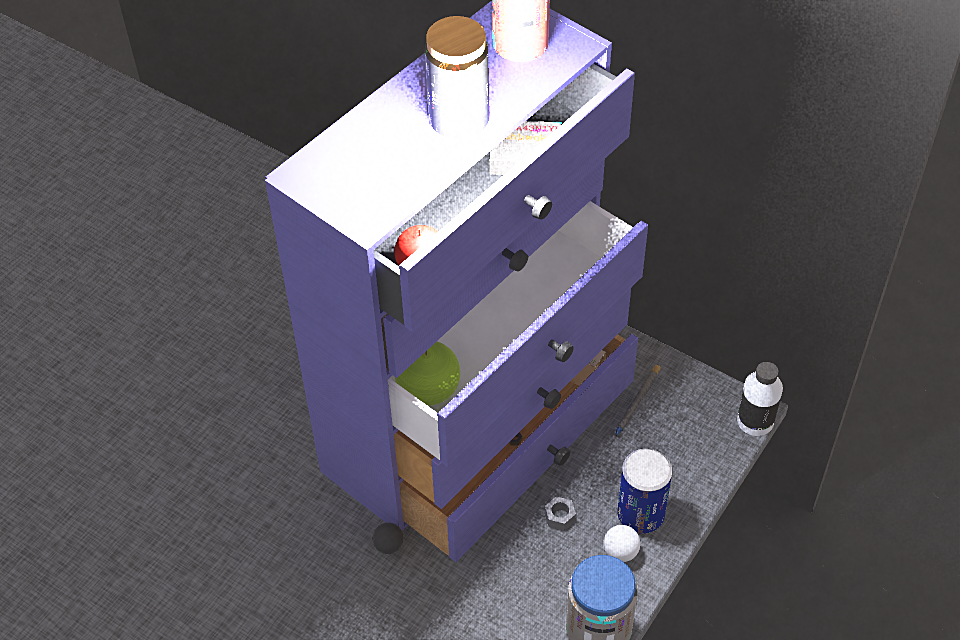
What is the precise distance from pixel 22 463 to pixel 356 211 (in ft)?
2.661

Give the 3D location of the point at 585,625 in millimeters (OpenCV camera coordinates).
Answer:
(133, 385, 1874)

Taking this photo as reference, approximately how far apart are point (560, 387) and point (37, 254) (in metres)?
0.907

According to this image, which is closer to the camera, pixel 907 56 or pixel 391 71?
pixel 907 56

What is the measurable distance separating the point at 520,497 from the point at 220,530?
16.55 inches

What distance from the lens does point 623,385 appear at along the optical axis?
2170 mm

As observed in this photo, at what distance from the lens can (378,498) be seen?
2.026 metres

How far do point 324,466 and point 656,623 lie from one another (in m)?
1.029

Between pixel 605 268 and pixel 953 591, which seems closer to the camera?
pixel 605 268

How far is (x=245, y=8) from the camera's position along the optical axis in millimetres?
2924

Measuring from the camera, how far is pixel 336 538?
205.3 centimetres

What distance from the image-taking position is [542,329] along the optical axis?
6.006 feet

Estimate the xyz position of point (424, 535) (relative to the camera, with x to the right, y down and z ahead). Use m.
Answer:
(-0.076, 0.296, 2.038)

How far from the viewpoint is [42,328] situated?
7.489 ft

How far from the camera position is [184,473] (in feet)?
6.956

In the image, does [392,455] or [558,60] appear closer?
[558,60]

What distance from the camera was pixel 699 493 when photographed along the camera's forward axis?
2088mm
